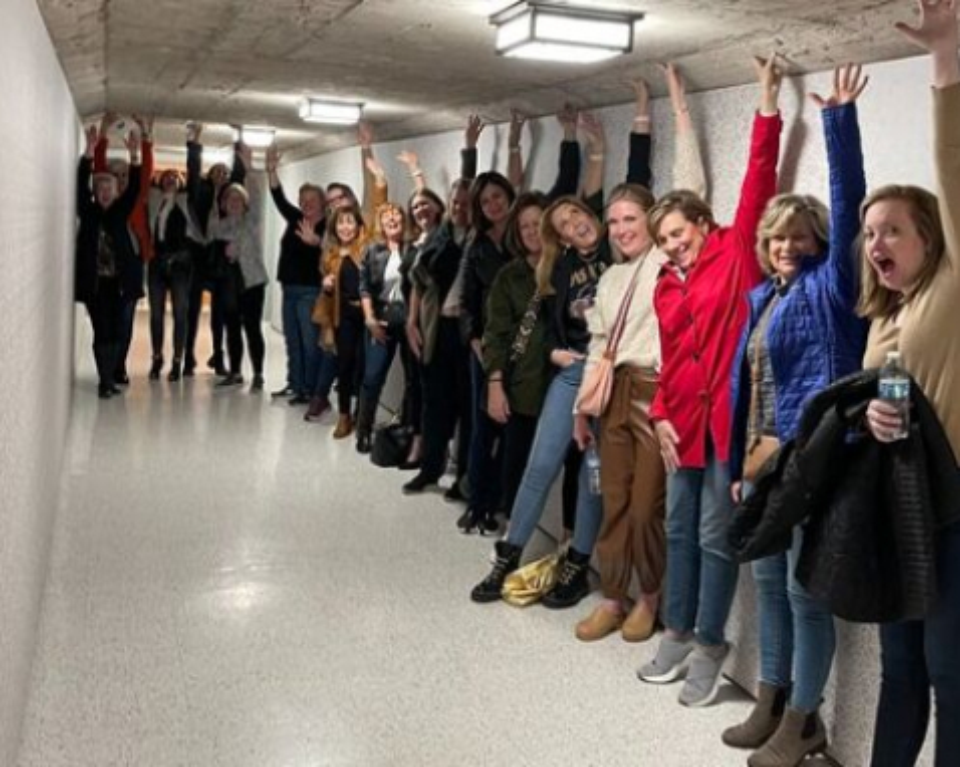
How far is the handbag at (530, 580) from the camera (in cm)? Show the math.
Opposite edges: (501, 592), (557, 568)
True span ≈ 23.0 cm
Span in the image = sqrt((557 - 501)^2 + (592 - 568)^2) = 61 px
Focal length ≈ 1000 px
Distance from the camera = focal length * true span / span in the image = 1000 * 23.0 / 61 = 377.0 cm
